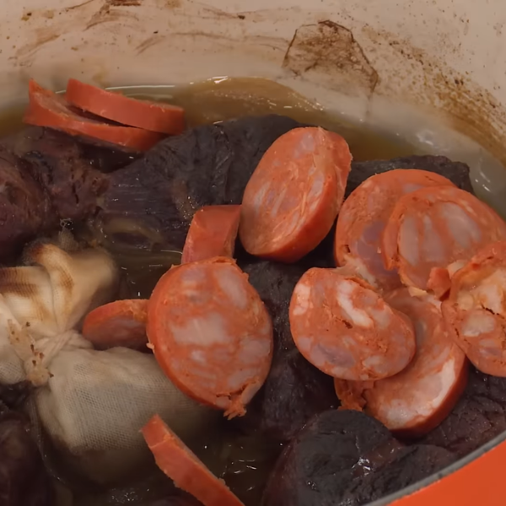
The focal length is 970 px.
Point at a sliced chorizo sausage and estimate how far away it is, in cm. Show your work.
Position in the image: (211, 333)
Opposite edges: (185, 264), (241, 414)
Size in the image = sqrt((241 - 185)^2 + (414 - 264)^2) = 160 px
Actual size: about 4.1 cm
Distance from the camera = focal length * actual size / size in the image = 970 * 4.1 / 160 = 24.9 cm
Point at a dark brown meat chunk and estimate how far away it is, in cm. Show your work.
Position in the image: (187, 178)
Opposite edges: (104, 228), (290, 119)
Size in the image = sqrt((290 - 104)^2 + (228 - 119)^2) = 216 px
Actual size: about 6.2 cm
Distance from the camera = focal length * actual size / size in the image = 970 * 6.2 / 216 = 27.8 cm
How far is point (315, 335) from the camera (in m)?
0.241
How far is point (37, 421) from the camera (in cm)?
25.4
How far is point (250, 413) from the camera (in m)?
0.257
